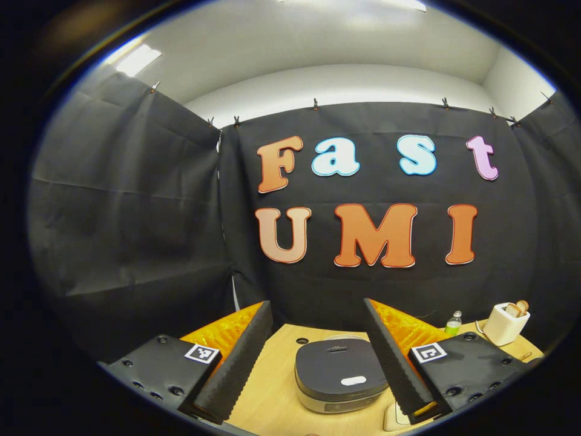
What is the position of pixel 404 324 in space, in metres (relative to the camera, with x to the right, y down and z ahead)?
(0.070, 0.078, 0.090)

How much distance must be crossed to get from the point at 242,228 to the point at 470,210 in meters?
1.23

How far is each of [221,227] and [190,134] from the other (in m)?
0.67

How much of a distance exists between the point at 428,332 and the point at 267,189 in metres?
1.03

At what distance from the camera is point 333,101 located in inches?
39.10

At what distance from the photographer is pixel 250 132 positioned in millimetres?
1166

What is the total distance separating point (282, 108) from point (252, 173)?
22.54 inches

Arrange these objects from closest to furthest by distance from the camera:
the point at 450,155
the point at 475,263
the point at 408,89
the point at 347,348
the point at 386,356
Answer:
the point at 386,356, the point at 347,348, the point at 475,263, the point at 450,155, the point at 408,89

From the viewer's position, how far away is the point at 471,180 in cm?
60.7

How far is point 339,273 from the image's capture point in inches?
33.52

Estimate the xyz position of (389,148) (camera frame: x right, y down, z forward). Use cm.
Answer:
(47.2, -38.9, 79.8)

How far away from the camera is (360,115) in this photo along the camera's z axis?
87.6cm

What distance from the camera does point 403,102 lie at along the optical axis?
2.543 ft

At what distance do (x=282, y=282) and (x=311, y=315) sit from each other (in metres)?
0.26

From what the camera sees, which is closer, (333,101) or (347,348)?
(347,348)

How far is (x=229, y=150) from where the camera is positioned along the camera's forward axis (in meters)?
1.20

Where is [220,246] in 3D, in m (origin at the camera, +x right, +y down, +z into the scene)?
(-0.422, 0.192, 1.096)

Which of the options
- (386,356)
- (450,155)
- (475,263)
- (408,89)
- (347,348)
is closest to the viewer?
(386,356)

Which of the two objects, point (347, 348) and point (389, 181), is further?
point (389, 181)

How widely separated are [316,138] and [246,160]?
462 millimetres

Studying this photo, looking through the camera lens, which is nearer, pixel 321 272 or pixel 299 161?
pixel 321 272

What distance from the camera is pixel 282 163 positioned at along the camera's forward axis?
3.388ft

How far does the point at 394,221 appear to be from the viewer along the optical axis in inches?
29.87
